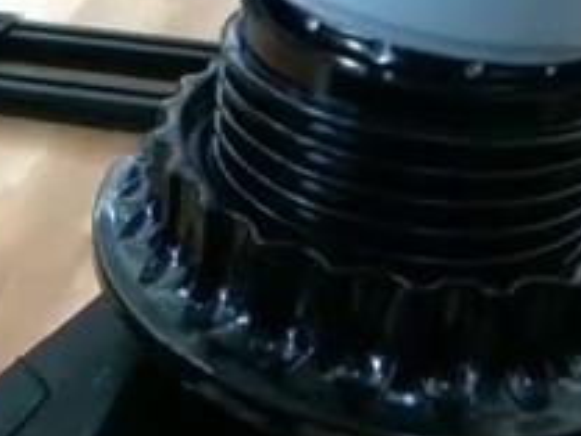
does the black socket at x=385, y=251 sit further than 20 cm away from the lens
Answer in JSON. -> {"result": false}
The spot at x=143, y=26 or the spot at x=457, y=273: which one is farther away from the camera? Answer in JSON. -> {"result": "spot at x=143, y=26"}
Can you estimate how far the black socket at x=385, y=251 is from the spot at x=151, y=284, in cm? Roughly is fine. Answer in JSON. -> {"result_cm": 2}
Depth estimate for the spot at x=512, y=181, please. Measure in cm. Roughly is fine. Answer in JSON. -> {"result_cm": 7}
Could you estimate how far the spot at x=251, y=98 is from the camera, in cm? Roughly is fine. Answer in JSON. -> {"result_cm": 7}
What distance separates the spot at x=143, y=26 from the spot at x=179, y=190, in cm? Roughly is fine. Answer in JSON. -> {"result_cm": 53}
